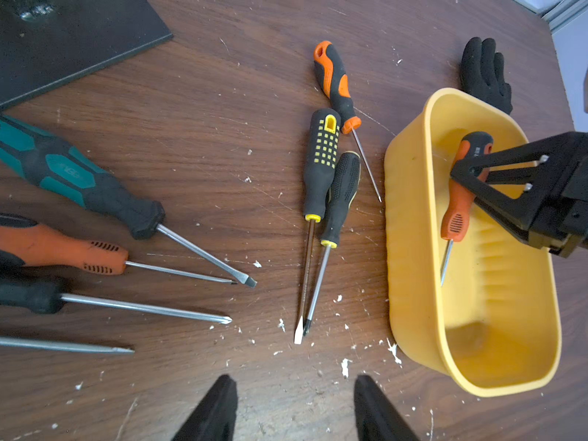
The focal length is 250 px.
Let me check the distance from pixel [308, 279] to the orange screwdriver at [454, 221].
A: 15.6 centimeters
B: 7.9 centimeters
A: 15.6 centimeters
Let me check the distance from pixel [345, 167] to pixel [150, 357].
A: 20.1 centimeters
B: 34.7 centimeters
A: 20.1 centimeters
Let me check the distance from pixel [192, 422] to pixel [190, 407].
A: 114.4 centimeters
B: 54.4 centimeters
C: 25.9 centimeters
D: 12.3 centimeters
D: 12.3 centimeters
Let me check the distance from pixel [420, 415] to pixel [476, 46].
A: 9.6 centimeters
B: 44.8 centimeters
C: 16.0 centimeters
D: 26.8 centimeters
B: 44.8 centimeters
